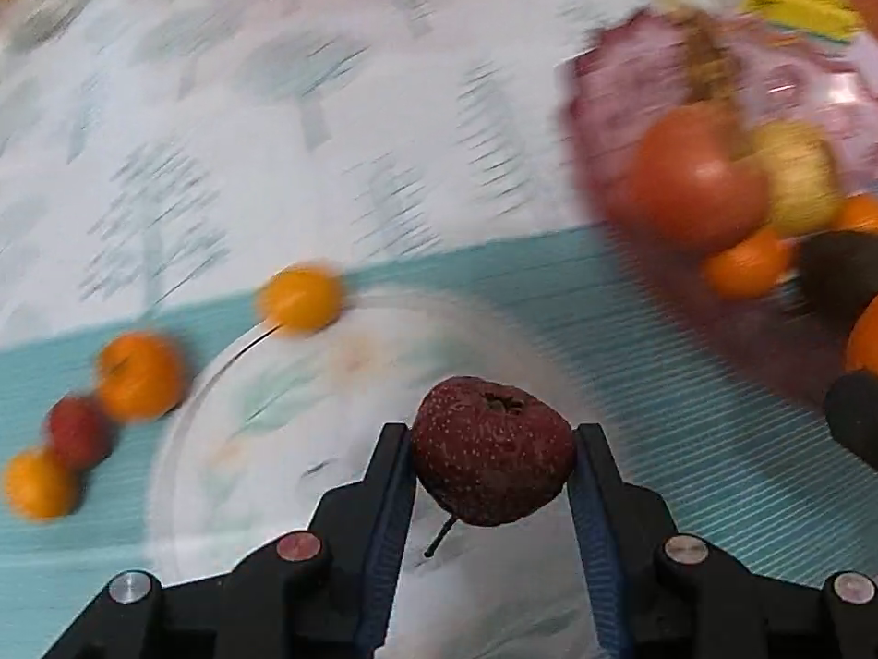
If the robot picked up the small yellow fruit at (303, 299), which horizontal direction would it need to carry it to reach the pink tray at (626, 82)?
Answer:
right
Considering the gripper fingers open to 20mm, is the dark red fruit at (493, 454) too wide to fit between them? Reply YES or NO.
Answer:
YES
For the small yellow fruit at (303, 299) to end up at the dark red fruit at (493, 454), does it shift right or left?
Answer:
right
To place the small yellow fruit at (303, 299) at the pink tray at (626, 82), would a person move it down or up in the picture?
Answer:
up
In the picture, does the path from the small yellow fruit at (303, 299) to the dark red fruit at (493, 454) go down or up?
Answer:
down
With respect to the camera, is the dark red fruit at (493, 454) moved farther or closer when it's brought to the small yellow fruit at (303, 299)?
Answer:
farther
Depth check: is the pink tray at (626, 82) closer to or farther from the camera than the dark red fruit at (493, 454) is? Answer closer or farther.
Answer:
farther
